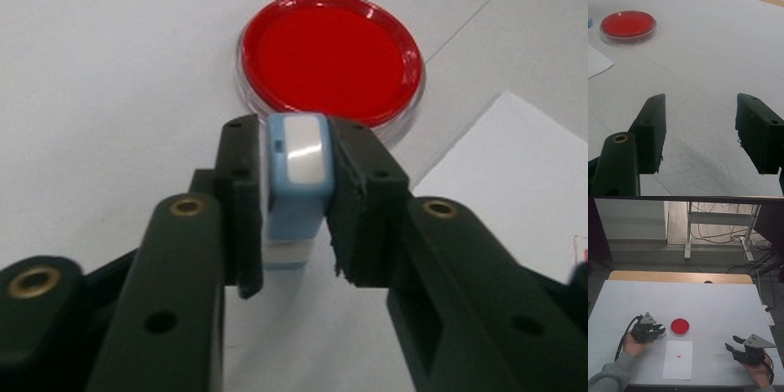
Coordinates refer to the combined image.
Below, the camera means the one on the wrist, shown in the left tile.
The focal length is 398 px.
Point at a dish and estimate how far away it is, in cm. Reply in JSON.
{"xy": [333, 55], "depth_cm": 16.6}
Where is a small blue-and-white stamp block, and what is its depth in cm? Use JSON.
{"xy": [298, 176], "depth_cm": 9.6}
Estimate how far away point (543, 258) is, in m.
0.144
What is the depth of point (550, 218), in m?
0.152
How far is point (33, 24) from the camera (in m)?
0.179
